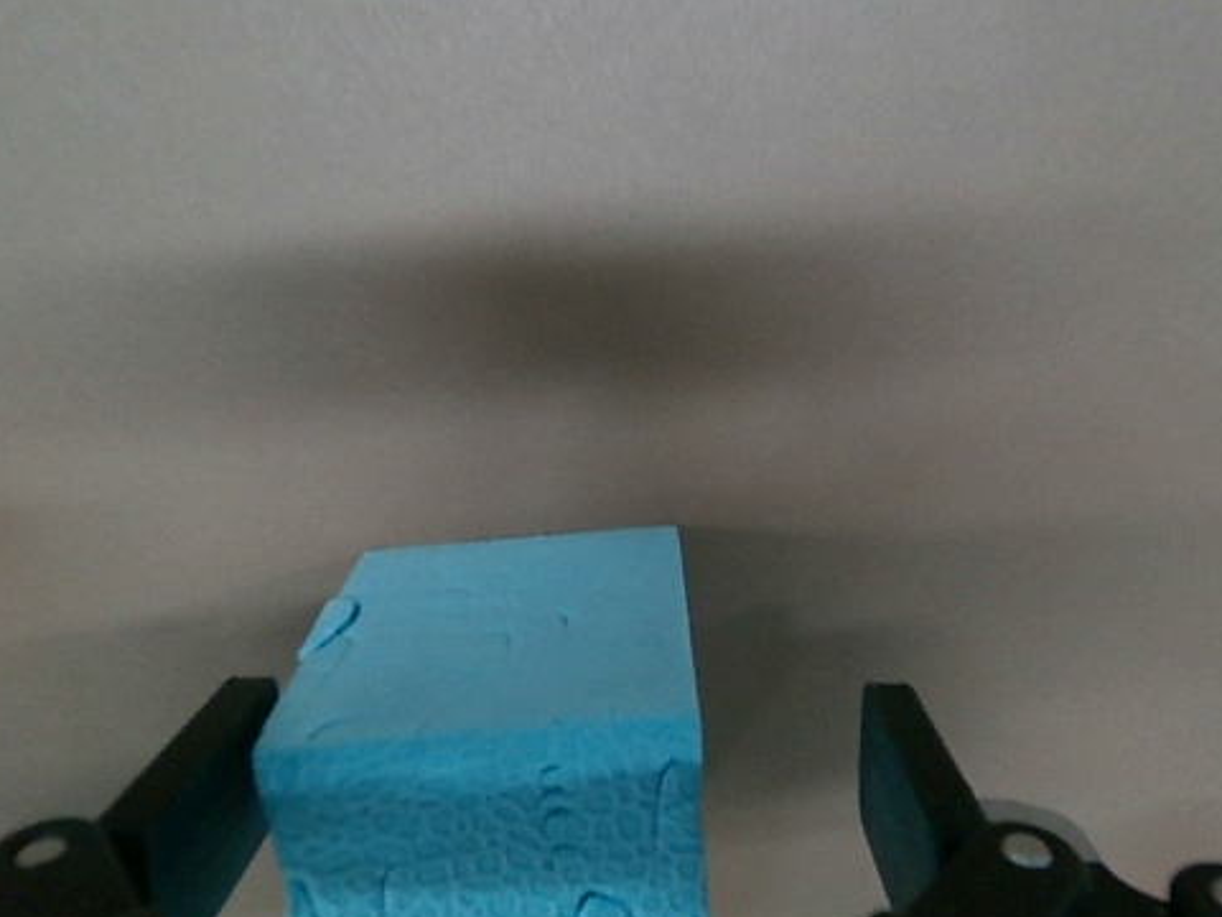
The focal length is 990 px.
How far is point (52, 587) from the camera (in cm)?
18.3
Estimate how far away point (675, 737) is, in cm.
12.6
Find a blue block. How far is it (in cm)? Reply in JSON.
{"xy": [479, 752], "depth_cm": 12.6}
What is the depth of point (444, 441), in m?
0.180
